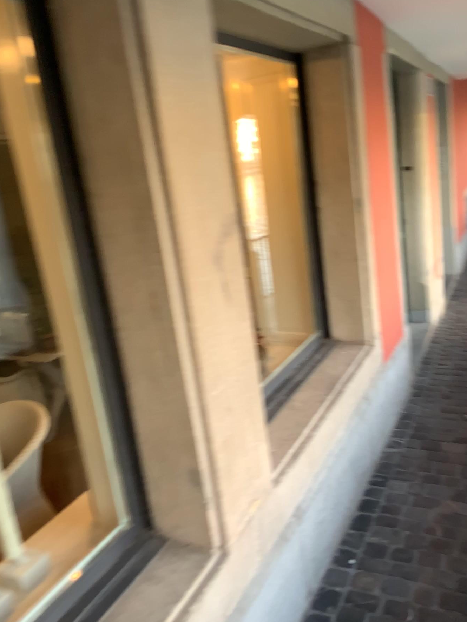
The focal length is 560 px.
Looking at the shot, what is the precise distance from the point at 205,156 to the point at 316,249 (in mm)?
1427

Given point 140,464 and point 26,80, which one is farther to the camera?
point 140,464

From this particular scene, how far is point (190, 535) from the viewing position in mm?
1431

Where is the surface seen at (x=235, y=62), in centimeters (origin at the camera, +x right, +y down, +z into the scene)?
(1, -115, 257)

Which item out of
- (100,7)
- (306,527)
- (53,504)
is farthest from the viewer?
(53,504)

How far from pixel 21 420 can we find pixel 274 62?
221 cm

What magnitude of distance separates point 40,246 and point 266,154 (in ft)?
5.02

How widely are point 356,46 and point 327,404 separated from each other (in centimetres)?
165

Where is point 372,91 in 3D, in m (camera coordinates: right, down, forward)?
(0.71, -1.12, 2.82)

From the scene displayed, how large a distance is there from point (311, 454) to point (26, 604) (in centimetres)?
101

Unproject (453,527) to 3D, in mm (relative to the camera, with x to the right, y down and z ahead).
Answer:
(842, 831, 2124)

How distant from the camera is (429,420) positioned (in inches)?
116

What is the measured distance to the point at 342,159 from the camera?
252 centimetres

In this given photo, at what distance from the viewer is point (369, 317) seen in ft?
8.85

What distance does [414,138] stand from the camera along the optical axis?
4239mm

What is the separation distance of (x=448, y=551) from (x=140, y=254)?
159cm

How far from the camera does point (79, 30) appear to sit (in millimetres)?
1148

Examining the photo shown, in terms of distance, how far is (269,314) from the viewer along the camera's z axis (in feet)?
9.87

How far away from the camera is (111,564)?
1383 millimetres

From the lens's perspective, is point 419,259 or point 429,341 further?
point 419,259

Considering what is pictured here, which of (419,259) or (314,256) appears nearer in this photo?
(314,256)

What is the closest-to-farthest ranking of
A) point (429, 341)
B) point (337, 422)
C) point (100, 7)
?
1. point (100, 7)
2. point (337, 422)
3. point (429, 341)

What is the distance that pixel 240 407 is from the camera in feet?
4.95
